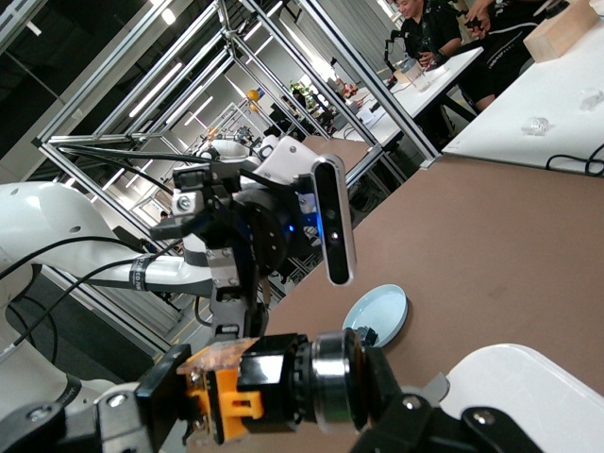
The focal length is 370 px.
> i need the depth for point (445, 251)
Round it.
86cm
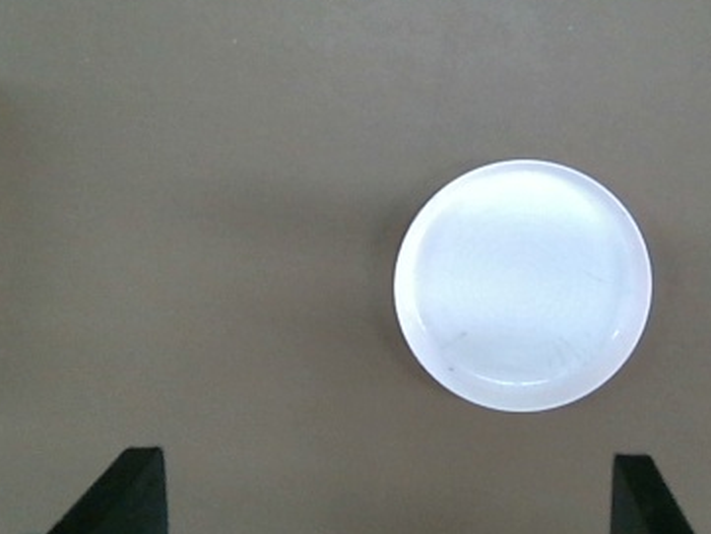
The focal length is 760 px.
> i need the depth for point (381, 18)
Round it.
54cm
